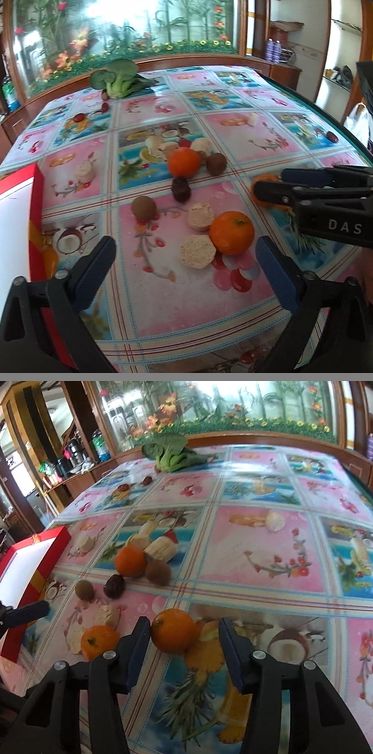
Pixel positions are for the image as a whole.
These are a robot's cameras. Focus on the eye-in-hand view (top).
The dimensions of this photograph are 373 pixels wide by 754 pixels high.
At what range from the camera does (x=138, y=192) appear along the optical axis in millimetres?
185

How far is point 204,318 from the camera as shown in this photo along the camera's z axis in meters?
0.102

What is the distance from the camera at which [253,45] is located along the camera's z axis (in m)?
1.159

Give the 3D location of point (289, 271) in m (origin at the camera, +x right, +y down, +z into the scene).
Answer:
(0.050, 0.041, 0.068)

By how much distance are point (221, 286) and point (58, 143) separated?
0.347m

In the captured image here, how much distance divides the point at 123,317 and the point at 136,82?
0.455 metres

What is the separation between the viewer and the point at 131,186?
19.0 centimetres

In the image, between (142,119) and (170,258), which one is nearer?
(170,258)

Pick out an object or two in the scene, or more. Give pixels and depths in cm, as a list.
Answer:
- dark wrinkled fruit [180, 188]: 16.8 cm
- brown kiwi [216, 163]: 18.2 cm
- green leafy vegetable [118, 79]: 34.5 cm

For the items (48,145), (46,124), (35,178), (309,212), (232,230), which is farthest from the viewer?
(46,124)

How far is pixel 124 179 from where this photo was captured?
0.197m

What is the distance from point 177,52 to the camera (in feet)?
3.413

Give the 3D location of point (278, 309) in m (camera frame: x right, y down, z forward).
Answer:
(0.072, 0.096, 0.100)

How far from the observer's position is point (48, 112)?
0.387 meters

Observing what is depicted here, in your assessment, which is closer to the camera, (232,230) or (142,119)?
(232,230)

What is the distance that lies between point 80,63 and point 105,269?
140.1 cm

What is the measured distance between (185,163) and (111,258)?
0.373 ft

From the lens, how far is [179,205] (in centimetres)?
17.2
